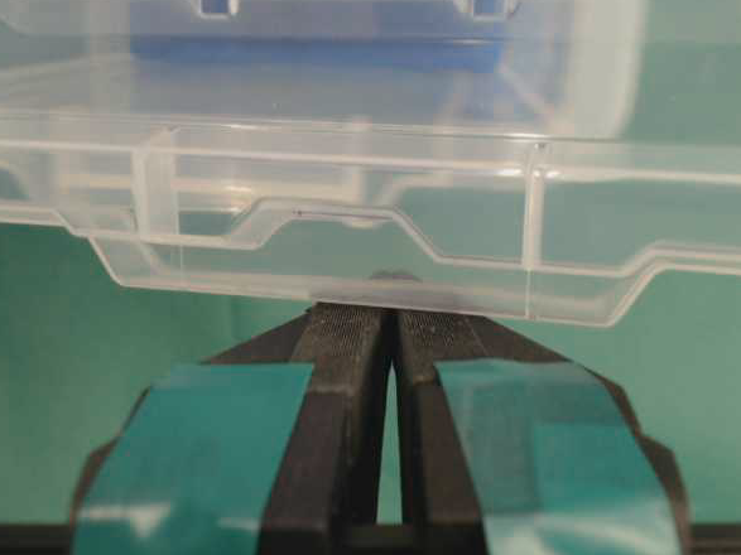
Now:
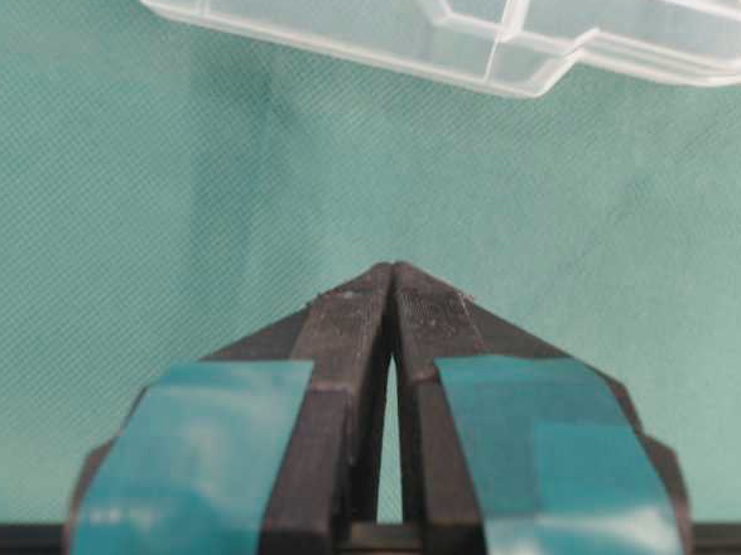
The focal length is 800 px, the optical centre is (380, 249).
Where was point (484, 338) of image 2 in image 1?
on the gripper
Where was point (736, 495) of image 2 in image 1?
out of view
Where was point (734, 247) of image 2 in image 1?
out of view
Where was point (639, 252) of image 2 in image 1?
out of view
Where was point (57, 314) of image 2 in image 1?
[693, 368]
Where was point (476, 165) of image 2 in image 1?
out of view
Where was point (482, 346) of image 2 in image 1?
on the gripper
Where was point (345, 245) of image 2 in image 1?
out of view
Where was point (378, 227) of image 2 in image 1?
out of view
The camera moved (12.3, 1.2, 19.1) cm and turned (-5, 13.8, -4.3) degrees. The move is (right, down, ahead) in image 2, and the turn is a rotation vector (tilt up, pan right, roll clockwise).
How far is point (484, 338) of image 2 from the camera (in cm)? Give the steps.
Same point in image 1: it moves with the camera, so can't triangulate
Depth ~ 10.4 cm
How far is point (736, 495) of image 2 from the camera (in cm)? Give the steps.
Same point in image 1: out of view, so can't triangulate
Depth ~ 22.9 cm
